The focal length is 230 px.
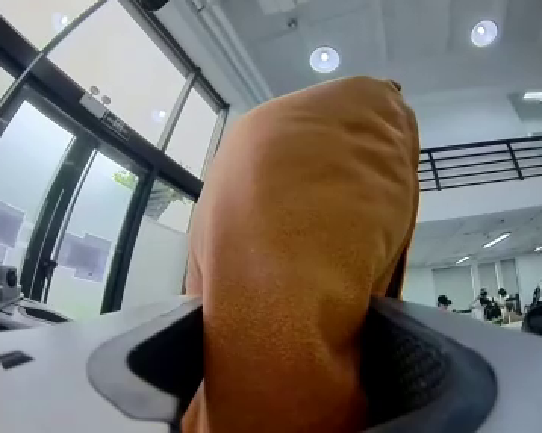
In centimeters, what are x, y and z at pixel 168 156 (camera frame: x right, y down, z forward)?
(-134.2, -75.1, 279.6)

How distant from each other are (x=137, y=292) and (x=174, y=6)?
149.25 inches

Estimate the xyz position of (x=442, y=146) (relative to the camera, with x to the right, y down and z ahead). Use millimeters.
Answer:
(3126, -1213, 3363)

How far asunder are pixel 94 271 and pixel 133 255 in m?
0.486

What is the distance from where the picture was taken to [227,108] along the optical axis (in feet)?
13.275

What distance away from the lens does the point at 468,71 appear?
3.316m

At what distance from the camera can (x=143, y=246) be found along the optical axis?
8.245 ft

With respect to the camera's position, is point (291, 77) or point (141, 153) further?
point (291, 77)

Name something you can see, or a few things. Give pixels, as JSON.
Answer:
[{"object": "orange fabric", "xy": [285, 247]}]

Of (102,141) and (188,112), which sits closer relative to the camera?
(102,141)

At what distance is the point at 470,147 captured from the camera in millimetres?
3048

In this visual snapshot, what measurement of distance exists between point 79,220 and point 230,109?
3.177m

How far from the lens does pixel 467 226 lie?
3.218 metres

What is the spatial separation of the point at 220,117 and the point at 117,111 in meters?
2.055

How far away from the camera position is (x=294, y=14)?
10.976ft

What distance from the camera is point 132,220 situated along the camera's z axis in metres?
2.353

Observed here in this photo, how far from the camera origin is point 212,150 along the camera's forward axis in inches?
145.53
